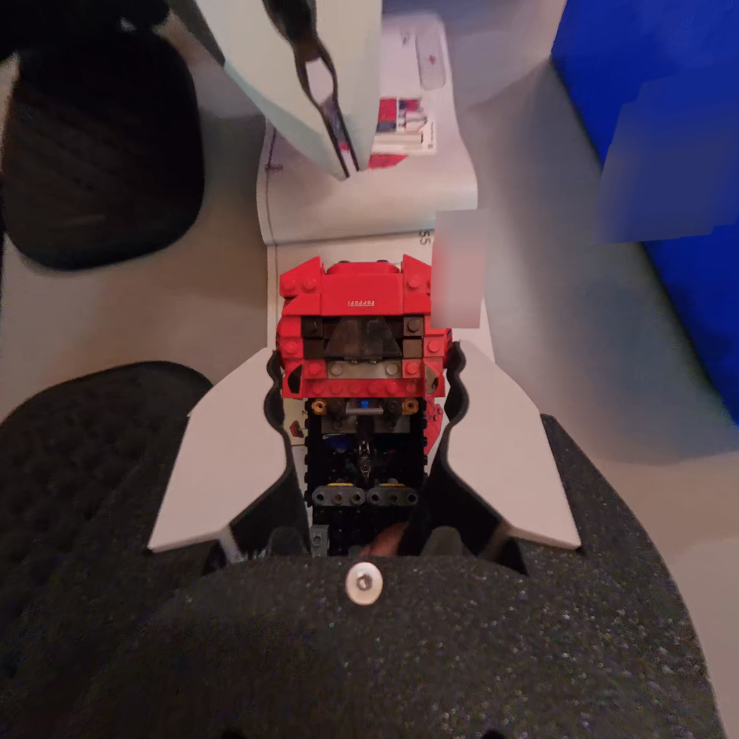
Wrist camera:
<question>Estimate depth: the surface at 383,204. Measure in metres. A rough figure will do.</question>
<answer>about 0.18 metres</answer>
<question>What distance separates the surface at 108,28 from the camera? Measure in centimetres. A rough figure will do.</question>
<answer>about 23 centimetres</answer>
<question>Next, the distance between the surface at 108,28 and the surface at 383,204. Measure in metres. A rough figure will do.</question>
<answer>about 0.25 metres</answer>
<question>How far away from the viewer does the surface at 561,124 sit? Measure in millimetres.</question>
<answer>about 205 millimetres</answer>
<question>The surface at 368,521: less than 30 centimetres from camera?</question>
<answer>yep</answer>
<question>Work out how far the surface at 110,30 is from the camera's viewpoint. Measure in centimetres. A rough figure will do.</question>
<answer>about 23 centimetres</answer>
